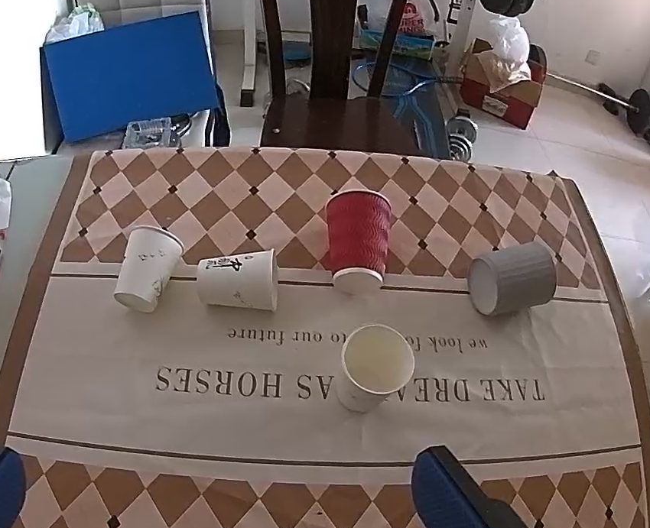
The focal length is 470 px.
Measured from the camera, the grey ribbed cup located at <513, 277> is 22 in away.
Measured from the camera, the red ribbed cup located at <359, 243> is 22 in away.
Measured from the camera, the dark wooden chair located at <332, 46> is 51 in away.
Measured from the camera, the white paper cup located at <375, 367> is 19 in away.
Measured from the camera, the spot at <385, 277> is 25 in away.
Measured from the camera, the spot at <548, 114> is 93 in away.
